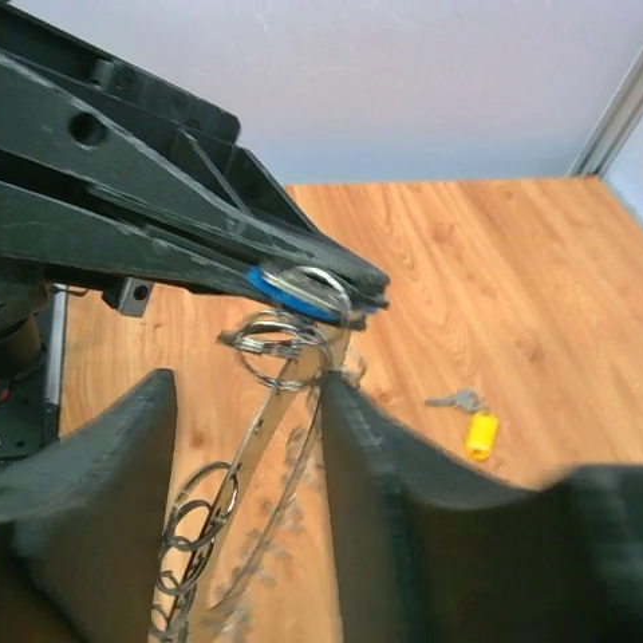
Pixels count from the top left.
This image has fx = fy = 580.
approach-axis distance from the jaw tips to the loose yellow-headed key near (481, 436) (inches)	6.3
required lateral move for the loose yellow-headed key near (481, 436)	right
